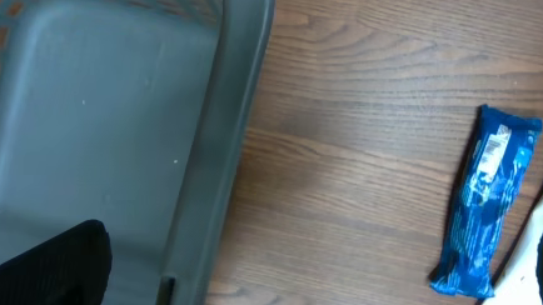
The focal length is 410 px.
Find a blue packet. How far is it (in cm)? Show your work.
Location: (507, 133)
Endpoints: (459, 293), (512, 116)
Apparent span = √((512 − 459)² + (293 − 116)²) = 185 px
Real span ≈ 17.8 cm
Depth = focal length × real span ÷ apparent span = 410 × 17.8 ÷ 185 = 39.4 cm
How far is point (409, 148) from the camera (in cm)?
41.3
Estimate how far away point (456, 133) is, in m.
0.41
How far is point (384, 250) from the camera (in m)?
0.41
